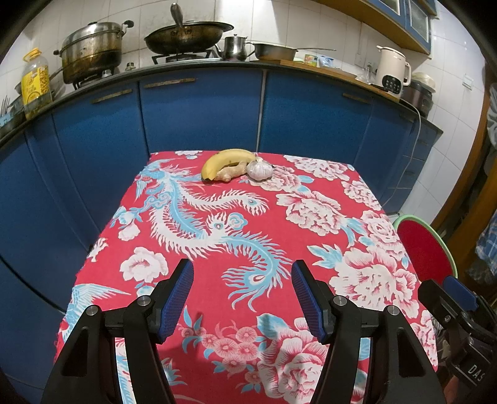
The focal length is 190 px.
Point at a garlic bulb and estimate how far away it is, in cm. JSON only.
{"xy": [259, 170], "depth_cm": 37.7}
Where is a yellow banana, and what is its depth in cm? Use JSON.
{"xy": [230, 156], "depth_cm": 41.6}
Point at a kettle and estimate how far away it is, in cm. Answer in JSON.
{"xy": [233, 51], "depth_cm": 66.0}
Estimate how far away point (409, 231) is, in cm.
38.5
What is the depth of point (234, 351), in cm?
16.6
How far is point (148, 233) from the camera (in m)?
0.276
